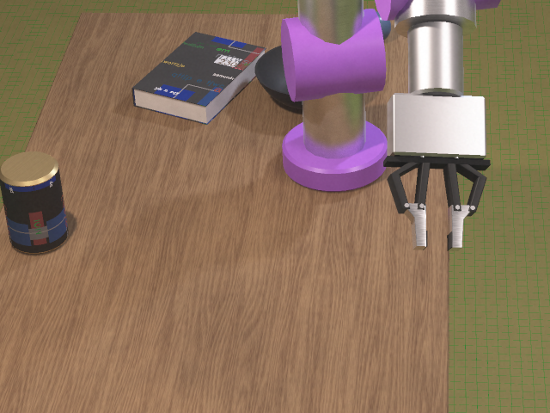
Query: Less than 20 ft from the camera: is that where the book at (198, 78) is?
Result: Yes
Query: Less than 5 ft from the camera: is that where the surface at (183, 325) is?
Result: No
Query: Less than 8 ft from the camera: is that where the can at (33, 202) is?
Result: Yes
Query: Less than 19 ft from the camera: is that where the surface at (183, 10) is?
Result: Yes
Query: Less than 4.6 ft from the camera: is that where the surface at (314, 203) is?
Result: No
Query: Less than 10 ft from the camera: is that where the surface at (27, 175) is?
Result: Yes
